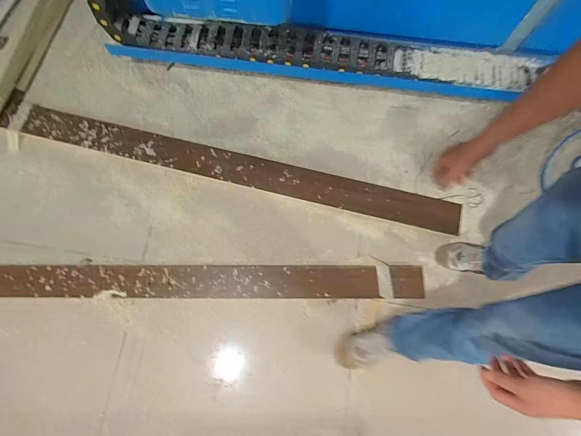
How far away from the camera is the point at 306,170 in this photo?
130.4cm

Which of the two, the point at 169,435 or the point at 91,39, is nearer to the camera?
the point at 169,435

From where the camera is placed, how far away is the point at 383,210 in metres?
1.228

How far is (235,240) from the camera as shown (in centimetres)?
126.5

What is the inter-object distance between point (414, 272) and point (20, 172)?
5.193ft

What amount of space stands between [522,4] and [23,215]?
1.921 meters

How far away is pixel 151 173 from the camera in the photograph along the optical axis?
1293mm

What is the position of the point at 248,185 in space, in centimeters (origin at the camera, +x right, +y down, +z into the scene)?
(-16.2, -12.3, 126.2)

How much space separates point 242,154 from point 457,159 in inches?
34.55

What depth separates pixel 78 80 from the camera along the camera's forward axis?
1433 mm

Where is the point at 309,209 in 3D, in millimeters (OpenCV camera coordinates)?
(75, -32, 1275)

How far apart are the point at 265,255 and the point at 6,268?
3.068 feet

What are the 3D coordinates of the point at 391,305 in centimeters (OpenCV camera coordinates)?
(36.3, 31.5, 119.1)

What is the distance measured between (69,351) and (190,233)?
590 millimetres

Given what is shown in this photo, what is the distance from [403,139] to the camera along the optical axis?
1.328 metres

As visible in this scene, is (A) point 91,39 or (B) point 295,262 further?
(A) point 91,39

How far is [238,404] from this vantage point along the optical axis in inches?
44.65

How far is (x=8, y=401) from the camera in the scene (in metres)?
1.154

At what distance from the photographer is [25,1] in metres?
1.503

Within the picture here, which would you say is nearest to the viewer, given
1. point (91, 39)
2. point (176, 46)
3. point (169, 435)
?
point (169, 435)

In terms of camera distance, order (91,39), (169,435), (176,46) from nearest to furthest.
(169,435), (176,46), (91,39)

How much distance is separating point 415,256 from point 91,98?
1497 millimetres
